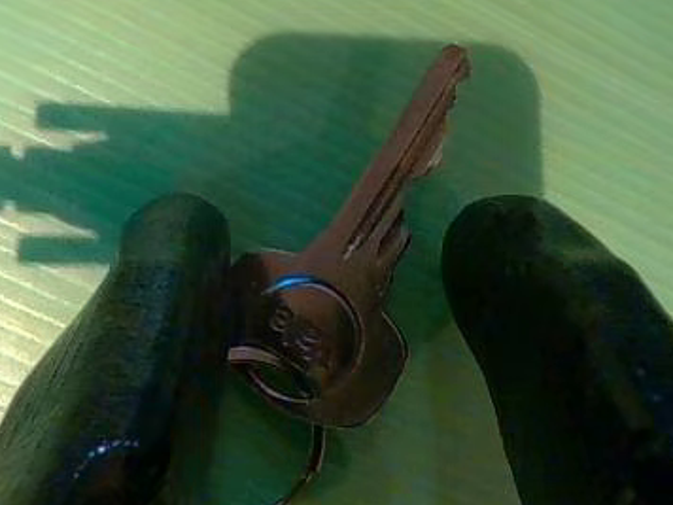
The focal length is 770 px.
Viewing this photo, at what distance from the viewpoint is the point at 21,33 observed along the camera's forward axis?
0.10 m

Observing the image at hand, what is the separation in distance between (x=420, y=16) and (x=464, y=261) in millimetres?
47

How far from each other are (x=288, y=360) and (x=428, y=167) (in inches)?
1.38

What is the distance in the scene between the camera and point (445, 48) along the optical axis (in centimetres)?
11.6

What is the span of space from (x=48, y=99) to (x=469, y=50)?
0.210 feet

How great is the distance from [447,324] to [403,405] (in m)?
0.01

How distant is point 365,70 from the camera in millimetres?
116

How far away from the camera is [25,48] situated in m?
0.10

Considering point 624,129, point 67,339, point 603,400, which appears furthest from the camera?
point 624,129

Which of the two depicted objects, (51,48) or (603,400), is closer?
(603,400)

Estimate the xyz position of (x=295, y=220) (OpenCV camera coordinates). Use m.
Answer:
(-0.006, -0.005, 0.109)

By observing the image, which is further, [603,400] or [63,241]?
[63,241]

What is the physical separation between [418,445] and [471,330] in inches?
0.92

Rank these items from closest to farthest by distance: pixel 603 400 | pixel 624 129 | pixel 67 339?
1. pixel 603 400
2. pixel 67 339
3. pixel 624 129

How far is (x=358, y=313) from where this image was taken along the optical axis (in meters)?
0.11

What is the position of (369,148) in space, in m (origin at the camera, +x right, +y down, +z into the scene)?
(0.005, -0.016, 0.115)

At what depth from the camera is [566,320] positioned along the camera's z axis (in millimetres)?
77

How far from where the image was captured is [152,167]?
10.7 cm

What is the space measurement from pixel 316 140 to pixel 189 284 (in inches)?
1.10

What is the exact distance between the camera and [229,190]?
0.11 metres

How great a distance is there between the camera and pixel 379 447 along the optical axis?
106mm

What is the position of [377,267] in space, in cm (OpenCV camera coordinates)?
(0.6, 0.2, 10.9)
